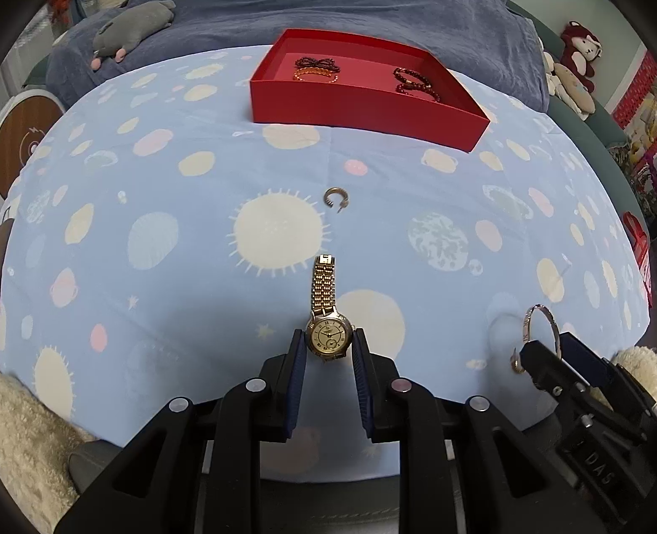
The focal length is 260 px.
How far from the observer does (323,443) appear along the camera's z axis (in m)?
0.117

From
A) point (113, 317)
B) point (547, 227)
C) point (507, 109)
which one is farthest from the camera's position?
point (507, 109)

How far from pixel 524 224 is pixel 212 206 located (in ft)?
0.951

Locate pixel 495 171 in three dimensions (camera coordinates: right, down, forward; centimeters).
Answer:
(19.3, -11.1, 23.8)

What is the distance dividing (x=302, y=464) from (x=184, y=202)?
195mm

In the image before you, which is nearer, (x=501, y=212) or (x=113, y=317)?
(x=113, y=317)

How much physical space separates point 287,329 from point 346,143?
0.171m

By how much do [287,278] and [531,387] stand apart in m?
0.204

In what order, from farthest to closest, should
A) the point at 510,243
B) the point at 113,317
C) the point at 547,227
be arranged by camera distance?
the point at 547,227
the point at 510,243
the point at 113,317

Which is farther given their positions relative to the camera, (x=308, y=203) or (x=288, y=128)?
(x=288, y=128)

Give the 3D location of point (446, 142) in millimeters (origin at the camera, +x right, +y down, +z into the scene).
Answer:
(127, -134, 235)

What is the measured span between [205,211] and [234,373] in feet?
0.376

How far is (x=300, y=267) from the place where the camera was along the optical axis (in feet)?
0.531

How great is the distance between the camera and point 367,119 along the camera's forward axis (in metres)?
0.218

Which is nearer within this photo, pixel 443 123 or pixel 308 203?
pixel 308 203

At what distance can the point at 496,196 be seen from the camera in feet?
0.714

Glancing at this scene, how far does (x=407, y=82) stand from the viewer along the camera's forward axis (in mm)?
304

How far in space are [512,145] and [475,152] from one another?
0.379ft

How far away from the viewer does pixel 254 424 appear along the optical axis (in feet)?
0.200

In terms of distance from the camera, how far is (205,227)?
166 mm

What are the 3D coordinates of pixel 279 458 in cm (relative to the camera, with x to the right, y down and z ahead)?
(-2.7, 10.4, 11.1)

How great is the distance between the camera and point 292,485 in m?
0.105

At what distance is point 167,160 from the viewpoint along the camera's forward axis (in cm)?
19.1
